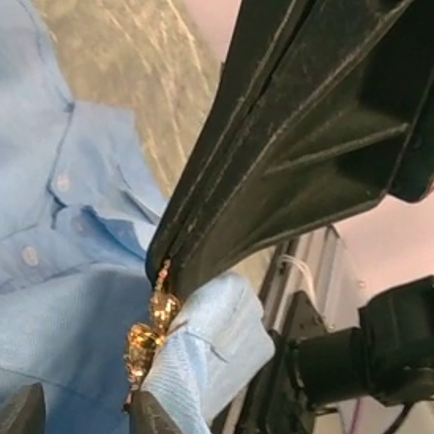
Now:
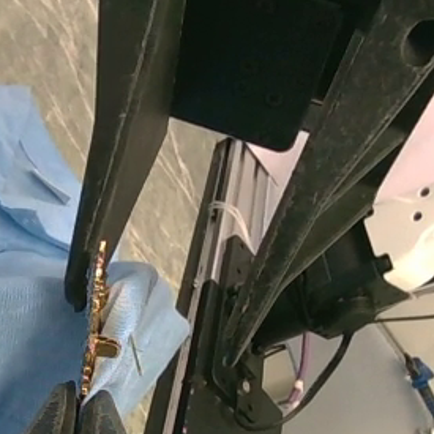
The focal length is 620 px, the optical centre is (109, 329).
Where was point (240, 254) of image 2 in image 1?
[305, 311]
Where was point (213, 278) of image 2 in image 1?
[276, 329]
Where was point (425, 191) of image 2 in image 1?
out of view
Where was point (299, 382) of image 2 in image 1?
out of view
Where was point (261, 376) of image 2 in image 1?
out of view
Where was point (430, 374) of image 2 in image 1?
out of view
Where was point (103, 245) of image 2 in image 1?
moved
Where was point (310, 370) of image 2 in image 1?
out of view
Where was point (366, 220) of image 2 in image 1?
out of view
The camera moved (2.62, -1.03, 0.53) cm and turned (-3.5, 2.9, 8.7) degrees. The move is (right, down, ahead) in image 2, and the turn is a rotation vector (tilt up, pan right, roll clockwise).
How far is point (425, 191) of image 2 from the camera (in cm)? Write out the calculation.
Same point in image 1: out of view, so can't triangulate
Depth by eye ≈ 45.9 cm
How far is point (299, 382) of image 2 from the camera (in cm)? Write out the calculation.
Same point in image 1: out of view, so can't triangulate
Depth by eye ≈ 61.8 cm
